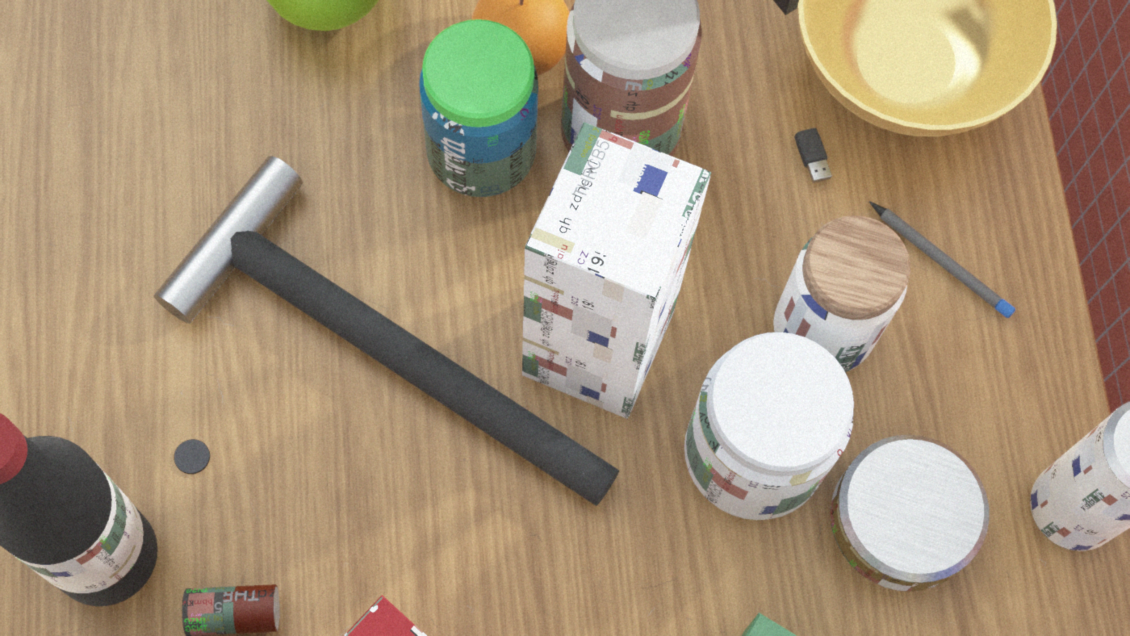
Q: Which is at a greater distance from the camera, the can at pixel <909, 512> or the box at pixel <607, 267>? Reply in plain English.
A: The can is further.
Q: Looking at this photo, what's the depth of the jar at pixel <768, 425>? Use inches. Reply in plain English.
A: Maybe 34.0in.
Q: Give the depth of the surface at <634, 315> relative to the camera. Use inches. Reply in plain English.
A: 32.0in or so.
